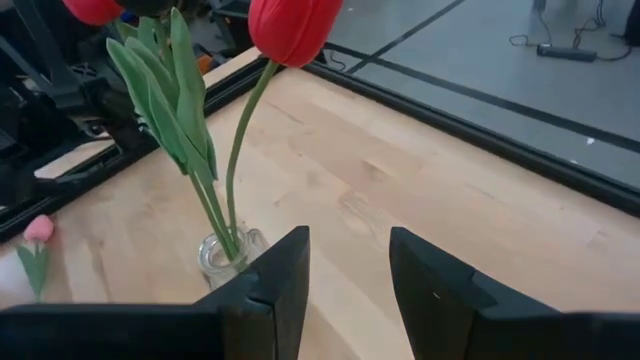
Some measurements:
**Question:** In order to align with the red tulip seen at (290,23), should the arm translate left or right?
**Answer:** From what I can see, left.

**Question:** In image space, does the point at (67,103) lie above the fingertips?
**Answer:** Yes.

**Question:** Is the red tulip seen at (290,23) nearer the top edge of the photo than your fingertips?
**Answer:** Yes.

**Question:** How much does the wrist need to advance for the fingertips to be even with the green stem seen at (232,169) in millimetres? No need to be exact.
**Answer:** Around 109 millimetres forward.

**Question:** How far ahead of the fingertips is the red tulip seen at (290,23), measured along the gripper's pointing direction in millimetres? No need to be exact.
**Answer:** About 45 millimetres, forward only.

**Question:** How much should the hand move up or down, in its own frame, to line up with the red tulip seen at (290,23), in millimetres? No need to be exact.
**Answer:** It's 69 millimetres up.

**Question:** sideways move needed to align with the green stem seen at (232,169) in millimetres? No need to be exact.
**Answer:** About 70 millimetres to the left.

